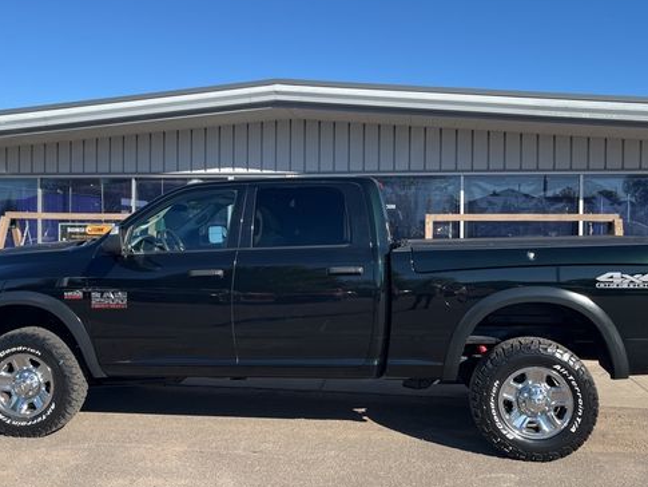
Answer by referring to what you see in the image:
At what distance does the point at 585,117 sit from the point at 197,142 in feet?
18.3

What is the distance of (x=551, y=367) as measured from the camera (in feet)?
15.5

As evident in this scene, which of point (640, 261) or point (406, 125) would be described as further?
point (406, 125)

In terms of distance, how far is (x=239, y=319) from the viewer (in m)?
4.99

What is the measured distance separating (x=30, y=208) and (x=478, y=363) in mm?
8777

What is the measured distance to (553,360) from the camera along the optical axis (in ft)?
15.4

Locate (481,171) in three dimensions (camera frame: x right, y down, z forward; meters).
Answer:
(2.29, -1.04, 10.07)

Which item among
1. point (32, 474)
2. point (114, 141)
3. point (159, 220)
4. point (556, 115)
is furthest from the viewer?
point (114, 141)

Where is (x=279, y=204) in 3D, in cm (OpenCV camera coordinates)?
(-33, -30, 522)

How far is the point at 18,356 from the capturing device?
17.0 ft

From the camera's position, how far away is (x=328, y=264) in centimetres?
495

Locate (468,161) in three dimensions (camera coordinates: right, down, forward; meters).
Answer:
(2.10, -1.19, 10.07)

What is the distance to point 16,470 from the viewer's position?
4.48m

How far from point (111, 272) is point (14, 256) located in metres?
0.84

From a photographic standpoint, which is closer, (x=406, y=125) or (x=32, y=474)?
(x=32, y=474)

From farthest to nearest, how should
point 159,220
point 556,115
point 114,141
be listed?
point 114,141 > point 556,115 > point 159,220

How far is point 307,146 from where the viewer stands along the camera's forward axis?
33.9 ft

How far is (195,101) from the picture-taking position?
932 cm

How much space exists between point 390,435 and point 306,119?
6.01 m

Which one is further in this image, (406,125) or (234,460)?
(406,125)

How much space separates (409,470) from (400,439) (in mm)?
672

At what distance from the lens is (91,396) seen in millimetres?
6534

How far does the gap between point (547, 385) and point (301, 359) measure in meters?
1.71
